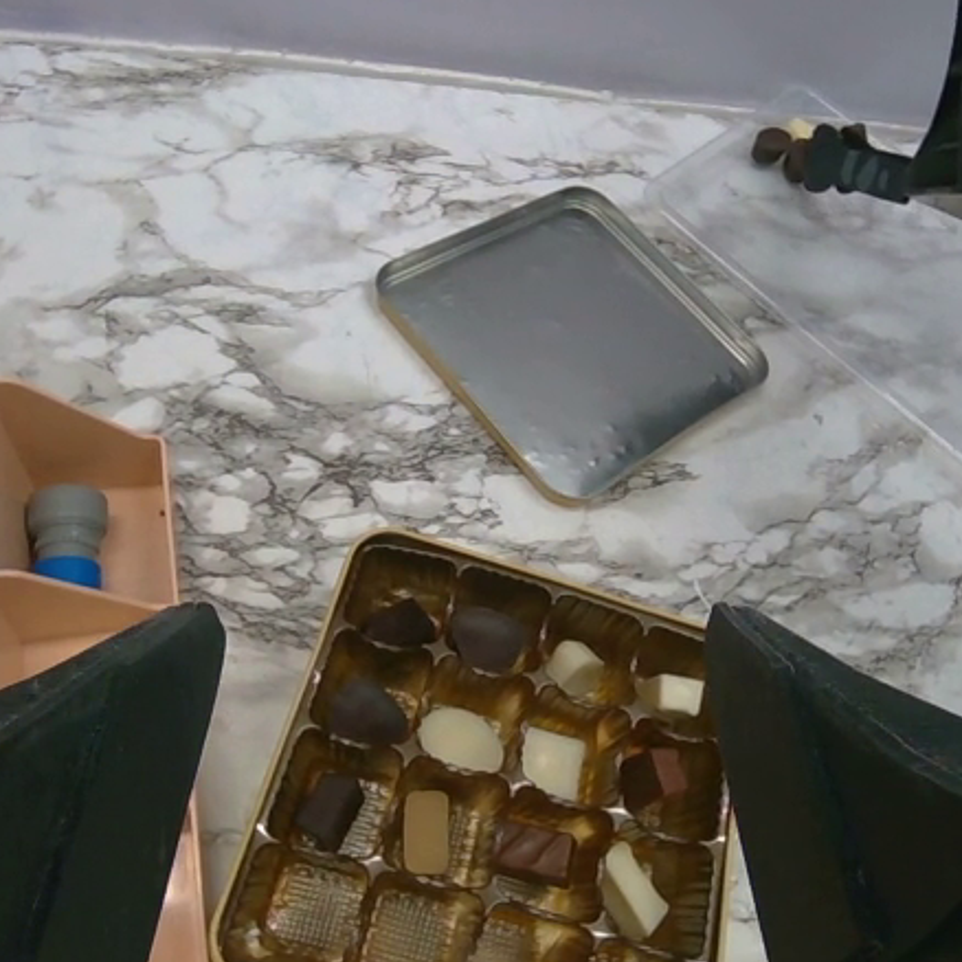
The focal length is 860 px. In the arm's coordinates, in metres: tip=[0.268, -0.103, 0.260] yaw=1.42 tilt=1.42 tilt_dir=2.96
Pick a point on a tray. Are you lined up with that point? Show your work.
Tray: pixel (348, 936)
Spot straight below the gripper: (357, 851)
Error right in the picture ≈ 0.001 m
Error up in the picture ≈ -0.027 m
Picture right, in the arm's axes = (cos(yaw), sin(yaw)) = (cos(1.42), sin(1.42)) = (0.150, 0.989)
Picture up, in the arm's axes = (-sin(yaw), cos(yaw)) = (-0.989, 0.150)
Move = error right * picture right + error up * picture up = 0.001 * (0.150, 0.989) + (-0.027) * (-0.989, 0.150) = (0.027, -0.003) m
Target = tip + move = (0.268, -0.103) + (0.027, -0.003) = (0.295, -0.106) m
Length of the move = sqrt(0.027^2 + (-0.003)^2) = 0.027 m
Lined up (within 0.02 m)? 0.027 >= 0.02, so no
